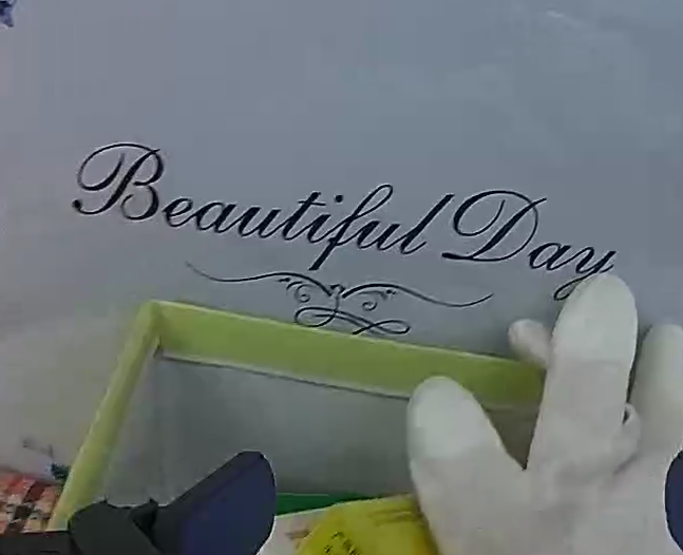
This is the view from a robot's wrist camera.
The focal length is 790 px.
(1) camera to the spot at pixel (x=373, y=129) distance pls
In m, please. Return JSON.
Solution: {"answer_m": 0.225}
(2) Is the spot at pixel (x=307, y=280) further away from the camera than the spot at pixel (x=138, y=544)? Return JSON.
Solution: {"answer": true}
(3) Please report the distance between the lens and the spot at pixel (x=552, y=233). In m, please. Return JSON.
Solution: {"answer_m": 0.237}
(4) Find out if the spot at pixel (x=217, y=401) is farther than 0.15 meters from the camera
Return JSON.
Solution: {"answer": true}
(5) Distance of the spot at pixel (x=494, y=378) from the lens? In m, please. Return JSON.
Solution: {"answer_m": 0.255}
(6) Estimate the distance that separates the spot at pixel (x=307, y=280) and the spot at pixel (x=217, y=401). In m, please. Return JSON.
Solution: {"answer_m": 0.057}
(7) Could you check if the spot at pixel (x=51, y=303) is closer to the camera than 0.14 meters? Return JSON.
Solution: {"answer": false}
